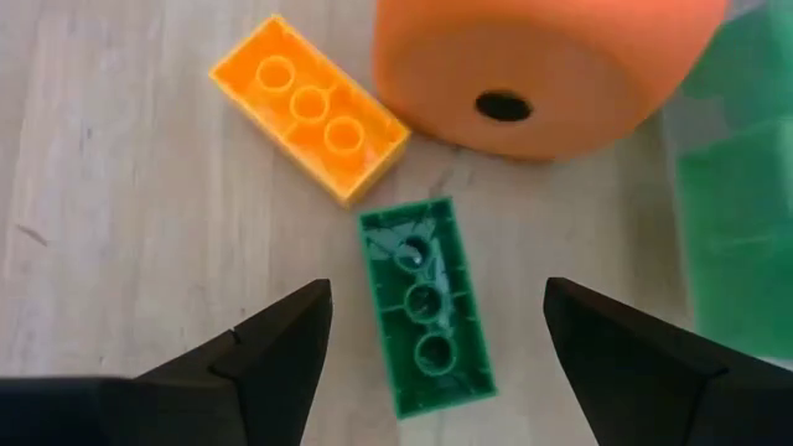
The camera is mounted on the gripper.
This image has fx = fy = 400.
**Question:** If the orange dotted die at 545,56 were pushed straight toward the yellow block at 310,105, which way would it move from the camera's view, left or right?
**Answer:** left

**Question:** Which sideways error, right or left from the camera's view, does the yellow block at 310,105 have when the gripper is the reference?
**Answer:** left

